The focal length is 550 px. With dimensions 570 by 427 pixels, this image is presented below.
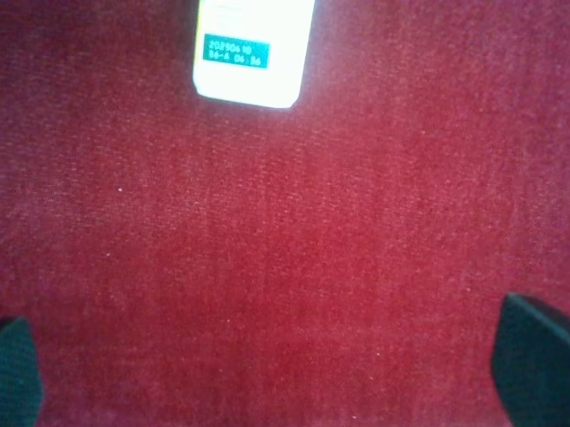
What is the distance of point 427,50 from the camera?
25.1cm

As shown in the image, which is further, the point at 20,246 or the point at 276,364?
the point at 276,364

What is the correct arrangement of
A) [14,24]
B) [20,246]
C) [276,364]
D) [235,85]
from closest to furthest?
[235,85] → [14,24] → [20,246] → [276,364]

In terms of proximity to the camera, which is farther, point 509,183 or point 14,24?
point 509,183

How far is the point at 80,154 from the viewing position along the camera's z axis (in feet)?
0.843

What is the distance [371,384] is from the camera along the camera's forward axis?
304mm

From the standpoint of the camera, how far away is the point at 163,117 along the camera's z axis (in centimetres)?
25.4

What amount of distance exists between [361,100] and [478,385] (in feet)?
0.571

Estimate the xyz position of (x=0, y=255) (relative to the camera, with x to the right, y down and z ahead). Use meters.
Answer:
(-0.138, 0.021, 0.270)

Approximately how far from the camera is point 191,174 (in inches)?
10.33

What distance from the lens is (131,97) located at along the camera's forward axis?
0.822 ft

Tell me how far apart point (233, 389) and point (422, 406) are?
4.22 inches

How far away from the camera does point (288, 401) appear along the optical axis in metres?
0.305

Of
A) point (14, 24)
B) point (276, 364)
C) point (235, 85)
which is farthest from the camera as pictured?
point (276, 364)

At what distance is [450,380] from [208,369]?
134 millimetres

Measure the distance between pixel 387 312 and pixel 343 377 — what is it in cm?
4.6

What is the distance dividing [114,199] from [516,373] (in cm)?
20.5

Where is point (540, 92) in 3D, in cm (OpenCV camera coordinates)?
(12.0, -5.7, 25.9)

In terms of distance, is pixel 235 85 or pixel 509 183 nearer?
pixel 235 85

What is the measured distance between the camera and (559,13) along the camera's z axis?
24.9 cm

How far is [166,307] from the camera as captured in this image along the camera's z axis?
0.929 ft

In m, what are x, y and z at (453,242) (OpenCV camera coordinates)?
(0.086, 0.015, 0.280)

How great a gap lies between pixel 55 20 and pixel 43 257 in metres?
0.111
